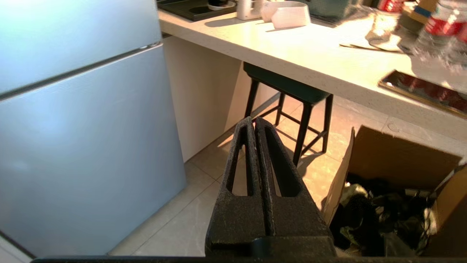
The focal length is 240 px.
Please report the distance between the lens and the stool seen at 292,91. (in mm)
922mm
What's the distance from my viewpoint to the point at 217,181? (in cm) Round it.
125cm
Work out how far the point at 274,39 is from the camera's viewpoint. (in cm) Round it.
64cm
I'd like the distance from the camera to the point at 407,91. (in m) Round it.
0.44m
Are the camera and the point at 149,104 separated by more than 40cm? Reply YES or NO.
YES
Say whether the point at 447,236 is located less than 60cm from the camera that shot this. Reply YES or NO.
NO
